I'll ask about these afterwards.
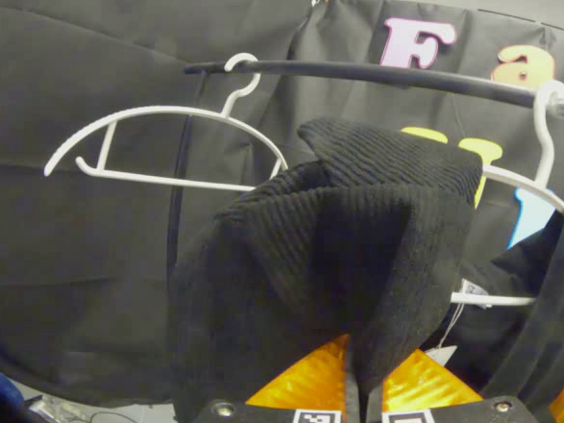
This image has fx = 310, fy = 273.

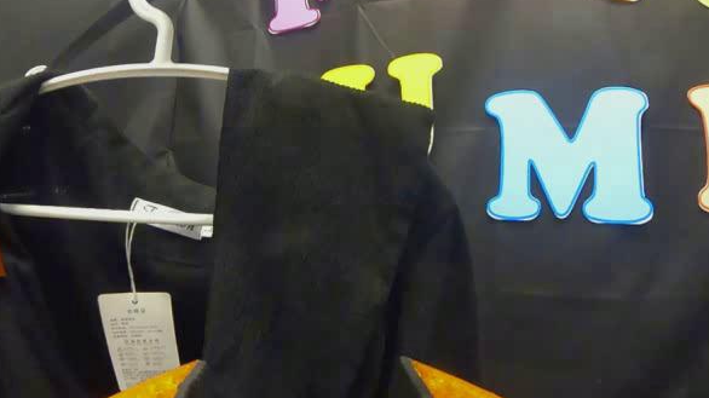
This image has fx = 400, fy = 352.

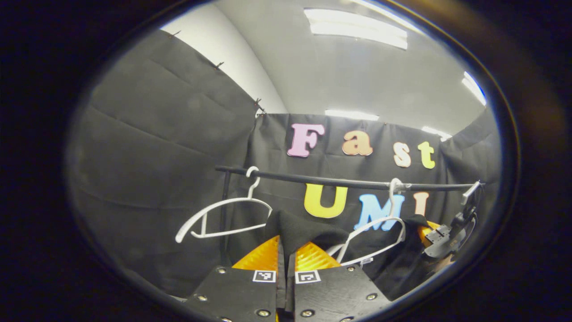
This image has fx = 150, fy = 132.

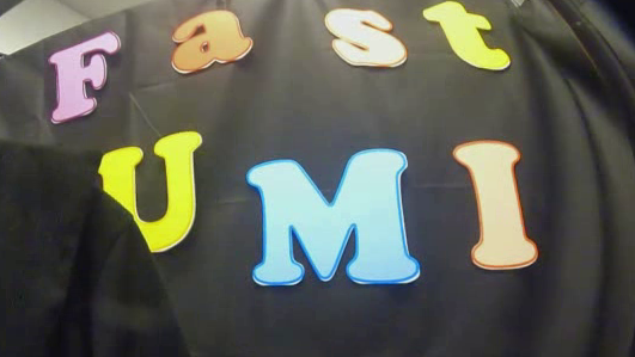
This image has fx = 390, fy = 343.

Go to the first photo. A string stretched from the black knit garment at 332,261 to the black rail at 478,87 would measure 21.2 centimetres.
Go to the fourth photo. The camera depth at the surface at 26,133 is 97.7 centimetres.
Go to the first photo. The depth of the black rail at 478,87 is 19.8 centimetres.
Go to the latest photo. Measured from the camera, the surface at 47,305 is 19.7 centimetres away.
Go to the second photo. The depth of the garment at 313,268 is 22.4 centimetres.
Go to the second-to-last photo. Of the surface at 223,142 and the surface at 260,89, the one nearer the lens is the surface at 223,142.
